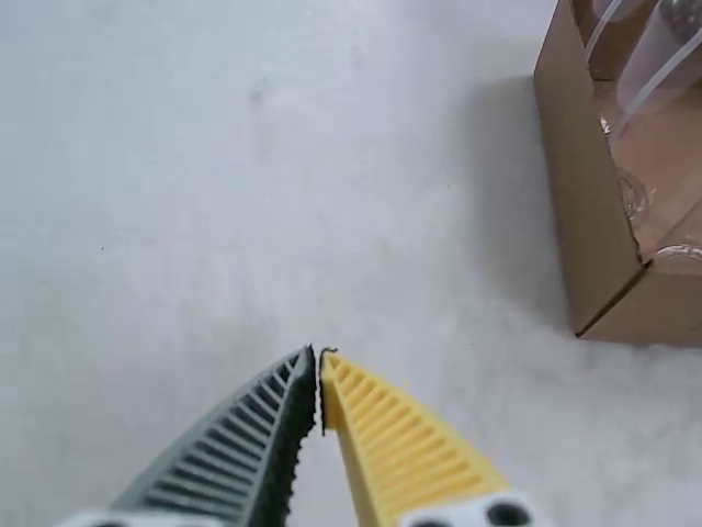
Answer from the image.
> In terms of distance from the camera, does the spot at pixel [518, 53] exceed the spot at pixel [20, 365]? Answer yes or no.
yes
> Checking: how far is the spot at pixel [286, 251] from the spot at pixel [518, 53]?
about 0.175 m
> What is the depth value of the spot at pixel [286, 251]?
about 0.202 m
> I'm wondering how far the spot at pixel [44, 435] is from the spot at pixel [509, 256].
about 0.180 m
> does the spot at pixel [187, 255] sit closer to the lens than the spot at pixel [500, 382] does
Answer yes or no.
no
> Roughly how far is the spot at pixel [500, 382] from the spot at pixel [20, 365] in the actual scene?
about 0.169 m
